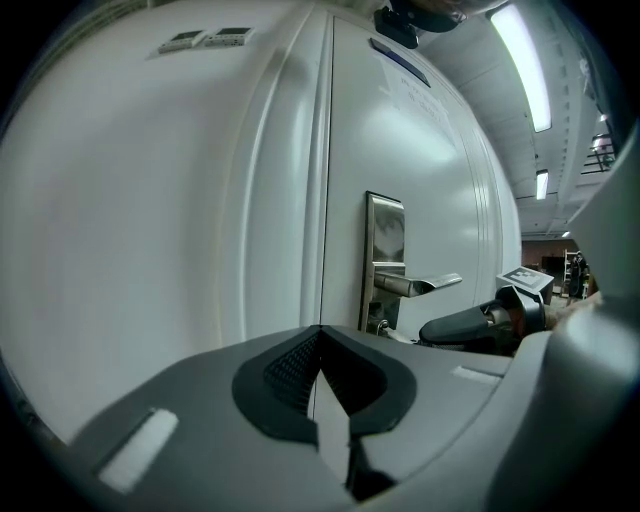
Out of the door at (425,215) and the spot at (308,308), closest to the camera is the spot at (308,308).
